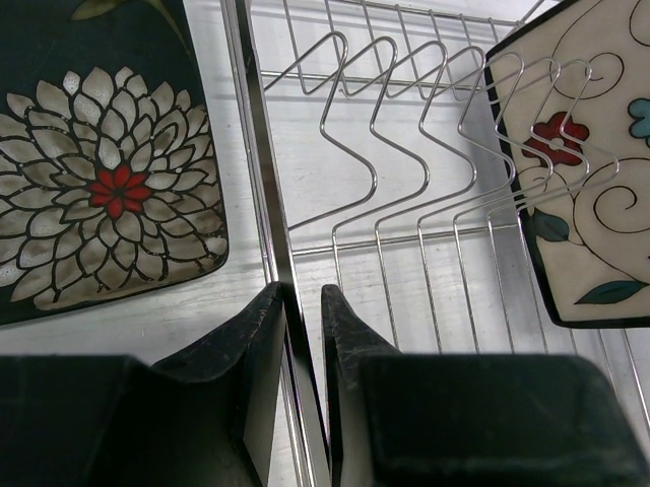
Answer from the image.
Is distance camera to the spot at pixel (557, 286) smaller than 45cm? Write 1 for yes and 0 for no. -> 1
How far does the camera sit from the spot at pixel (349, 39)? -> Approx. 29.4cm
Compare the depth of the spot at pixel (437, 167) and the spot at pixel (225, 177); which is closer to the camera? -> The spot at pixel (225, 177)
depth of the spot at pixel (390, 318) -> Approx. 26.6cm
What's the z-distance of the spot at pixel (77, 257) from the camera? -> Approx. 19.3cm
